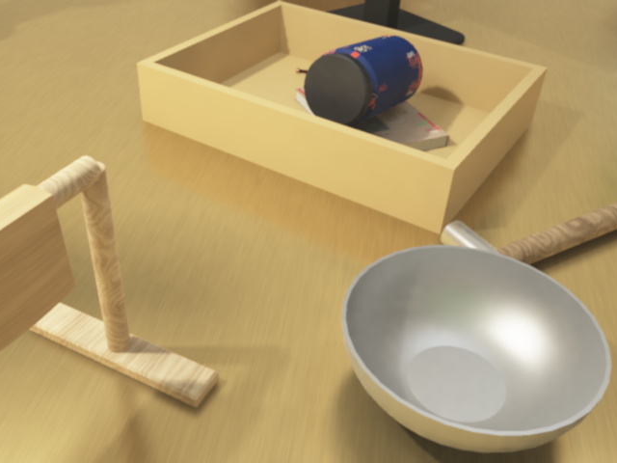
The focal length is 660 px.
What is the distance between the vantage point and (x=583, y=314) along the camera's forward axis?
1.611ft

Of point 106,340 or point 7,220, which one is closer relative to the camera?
point 7,220

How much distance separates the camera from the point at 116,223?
64.7cm

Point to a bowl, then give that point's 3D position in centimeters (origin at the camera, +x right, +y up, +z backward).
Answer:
(473, 347), at (13.2, -9.3, -53.5)

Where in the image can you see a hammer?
(576,227)

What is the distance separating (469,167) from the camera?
66.9cm

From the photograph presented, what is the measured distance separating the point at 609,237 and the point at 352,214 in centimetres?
25.7

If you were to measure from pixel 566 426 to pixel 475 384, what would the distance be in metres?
0.102

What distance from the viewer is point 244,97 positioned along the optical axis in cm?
71.7

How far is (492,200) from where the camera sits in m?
0.719

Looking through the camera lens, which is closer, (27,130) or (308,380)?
(308,380)

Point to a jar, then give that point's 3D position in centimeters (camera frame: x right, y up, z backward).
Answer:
(362, 79), at (5.7, 15.9, -69.6)

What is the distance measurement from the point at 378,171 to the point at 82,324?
1.047ft

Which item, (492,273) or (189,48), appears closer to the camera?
(492,273)

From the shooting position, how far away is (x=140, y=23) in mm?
1093

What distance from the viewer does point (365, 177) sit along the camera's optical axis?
0.678 m

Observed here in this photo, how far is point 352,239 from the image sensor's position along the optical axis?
648mm

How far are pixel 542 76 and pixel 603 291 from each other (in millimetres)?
324

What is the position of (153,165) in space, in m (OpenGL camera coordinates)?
(-0.174, 0.074, -0.738)

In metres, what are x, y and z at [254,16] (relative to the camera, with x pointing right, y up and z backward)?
(-0.076, 0.301, -0.925)
